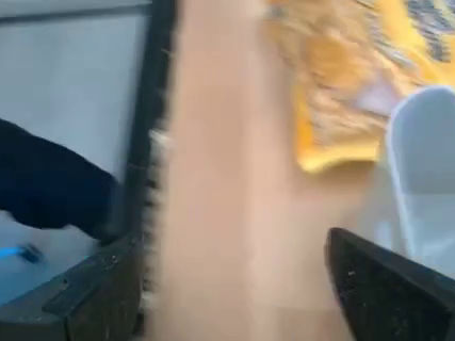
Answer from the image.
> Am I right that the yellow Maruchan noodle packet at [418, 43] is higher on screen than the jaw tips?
Yes.
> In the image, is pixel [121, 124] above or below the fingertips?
In the image, pixel [121, 124] is above the fingertips.
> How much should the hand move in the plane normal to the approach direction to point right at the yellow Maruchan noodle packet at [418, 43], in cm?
Go 11.6 centimeters right and 6.7 centimeters up.
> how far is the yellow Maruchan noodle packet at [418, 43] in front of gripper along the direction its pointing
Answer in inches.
Roughly 4.9 inches ahead of the tips.
